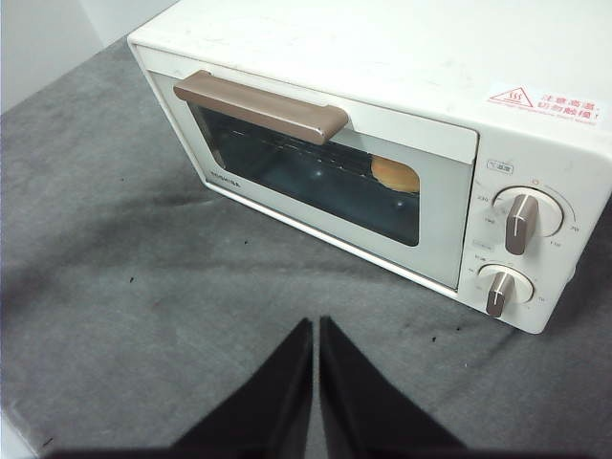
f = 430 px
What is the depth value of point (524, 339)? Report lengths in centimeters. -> about 35.3cm
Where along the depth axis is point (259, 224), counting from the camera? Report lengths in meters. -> about 0.486m
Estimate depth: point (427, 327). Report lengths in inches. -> about 14.7in
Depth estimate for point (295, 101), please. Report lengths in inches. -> about 11.1in
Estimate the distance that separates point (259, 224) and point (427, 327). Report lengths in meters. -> about 0.215m
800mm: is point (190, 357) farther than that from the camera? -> no
